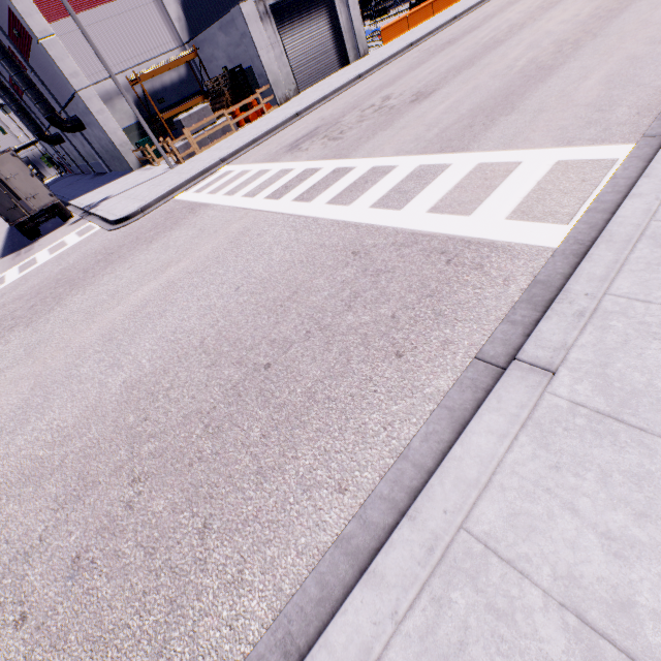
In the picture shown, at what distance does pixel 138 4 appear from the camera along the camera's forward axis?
21.0 m

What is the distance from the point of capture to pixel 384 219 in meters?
6.32

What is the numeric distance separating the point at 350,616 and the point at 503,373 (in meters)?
2.21

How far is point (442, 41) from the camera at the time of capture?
18219 mm

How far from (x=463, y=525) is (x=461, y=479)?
300mm

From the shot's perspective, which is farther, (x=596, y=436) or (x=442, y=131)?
(x=442, y=131)

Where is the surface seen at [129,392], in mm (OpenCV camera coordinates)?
(-3182, 990, 5234)

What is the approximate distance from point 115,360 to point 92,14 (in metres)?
25.9

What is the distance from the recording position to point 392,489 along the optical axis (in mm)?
2803

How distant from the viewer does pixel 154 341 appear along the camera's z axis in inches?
241

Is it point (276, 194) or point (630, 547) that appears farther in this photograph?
point (276, 194)

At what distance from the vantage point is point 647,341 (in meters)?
2.73

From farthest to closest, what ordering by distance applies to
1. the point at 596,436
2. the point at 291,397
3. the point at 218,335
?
1. the point at 218,335
2. the point at 291,397
3. the point at 596,436

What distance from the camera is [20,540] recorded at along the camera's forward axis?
12.8 feet

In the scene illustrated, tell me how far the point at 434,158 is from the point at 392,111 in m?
5.62

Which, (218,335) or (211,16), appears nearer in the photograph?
(218,335)

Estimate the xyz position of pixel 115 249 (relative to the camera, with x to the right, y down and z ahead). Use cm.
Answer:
(-754, -284, 1157)

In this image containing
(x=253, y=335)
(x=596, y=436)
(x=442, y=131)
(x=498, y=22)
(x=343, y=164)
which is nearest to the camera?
(x=596, y=436)

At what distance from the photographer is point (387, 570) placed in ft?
7.34

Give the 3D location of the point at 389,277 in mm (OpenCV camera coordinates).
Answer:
(897, -803, 4992)

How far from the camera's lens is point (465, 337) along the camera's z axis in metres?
3.73

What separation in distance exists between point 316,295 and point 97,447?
149 inches

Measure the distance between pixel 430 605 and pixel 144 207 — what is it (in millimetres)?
16023
